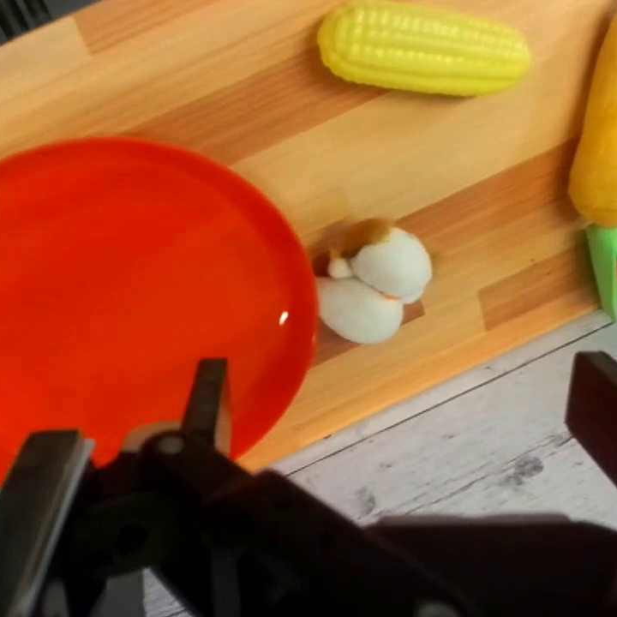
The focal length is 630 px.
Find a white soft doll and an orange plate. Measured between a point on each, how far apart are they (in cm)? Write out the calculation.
White soft doll: at (381, 264), depth: about 27.4 cm
Orange plate: at (103, 264), depth: about 27.5 cm
Difference in the image plane: about 12.2 cm
Depth difference = 27.5 - 27.4 = 0.1 cm
Straight-line distance = sqrt(difference in the image plane^2 + depth difference^2) = sqrt(12.2^2 + 0.1^2) = 12.2 cm
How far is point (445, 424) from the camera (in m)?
0.337
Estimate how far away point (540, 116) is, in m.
0.295
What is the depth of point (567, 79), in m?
0.289
